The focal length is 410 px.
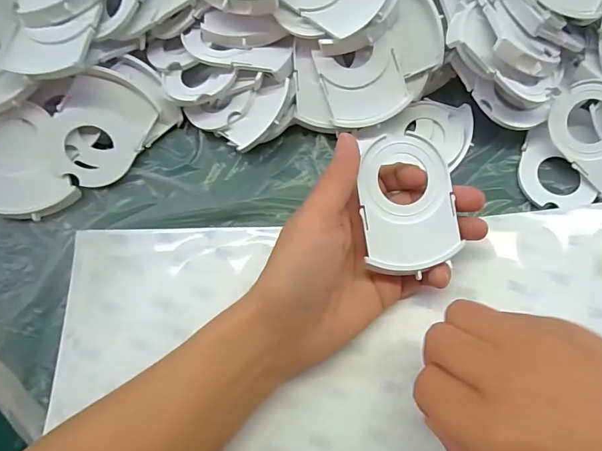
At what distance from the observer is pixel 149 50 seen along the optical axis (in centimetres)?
30.9

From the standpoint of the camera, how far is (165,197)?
0.999 ft

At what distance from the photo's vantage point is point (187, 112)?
0.310 meters

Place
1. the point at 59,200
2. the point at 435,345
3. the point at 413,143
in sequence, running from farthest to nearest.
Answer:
the point at 59,200 → the point at 413,143 → the point at 435,345

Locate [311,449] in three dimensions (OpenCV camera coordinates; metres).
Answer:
(0.007, 0.126, 0.232)

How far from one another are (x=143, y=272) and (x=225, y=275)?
54 mm

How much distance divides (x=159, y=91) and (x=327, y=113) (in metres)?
0.121

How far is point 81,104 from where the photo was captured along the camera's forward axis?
30.2 cm

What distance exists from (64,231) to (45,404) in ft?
0.360

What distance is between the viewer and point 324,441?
0.766 ft

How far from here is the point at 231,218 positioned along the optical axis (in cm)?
28.7

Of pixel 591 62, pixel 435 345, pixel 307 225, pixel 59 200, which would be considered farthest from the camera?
pixel 59 200

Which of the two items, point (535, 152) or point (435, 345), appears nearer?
point (435, 345)

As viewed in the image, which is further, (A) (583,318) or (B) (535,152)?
(B) (535,152)

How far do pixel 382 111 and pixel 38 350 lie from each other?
270 millimetres

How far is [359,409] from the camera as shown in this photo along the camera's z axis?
0.772ft

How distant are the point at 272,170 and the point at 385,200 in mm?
96

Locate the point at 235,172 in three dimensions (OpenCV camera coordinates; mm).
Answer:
(-45, -38, 300)

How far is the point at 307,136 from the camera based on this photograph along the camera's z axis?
30.0 cm

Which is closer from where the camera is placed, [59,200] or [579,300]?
[579,300]

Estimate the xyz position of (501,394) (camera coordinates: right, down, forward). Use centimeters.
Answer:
(7.3, 6.2, 14.2)

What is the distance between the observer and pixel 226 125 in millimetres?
298

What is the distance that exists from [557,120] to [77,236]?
13.07 inches
